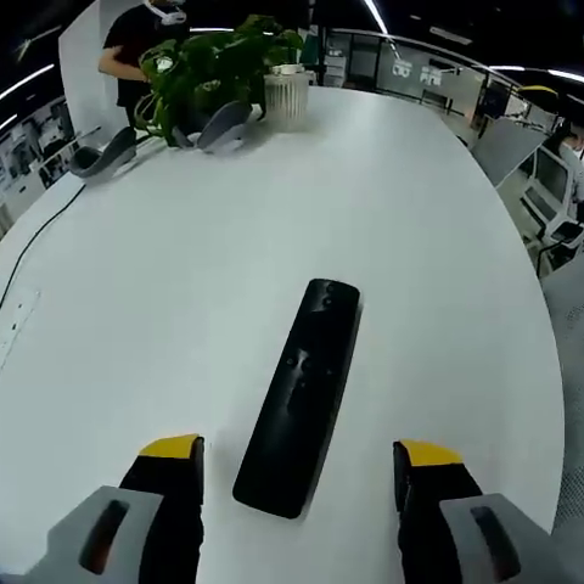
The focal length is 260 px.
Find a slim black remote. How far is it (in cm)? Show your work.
Position in the image: (299, 396)
Edge pixels: (270, 386), (338, 409)
Span in the image = √((338 − 270)² + (409 − 386)²) = 72 px
Physical span ≈ 4.1 cm
Distance = focal length × physical span / span in the image = 260 × 4.1 / 72 = 14.8 cm
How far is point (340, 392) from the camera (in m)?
0.147
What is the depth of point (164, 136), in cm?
34.5
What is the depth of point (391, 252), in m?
0.215
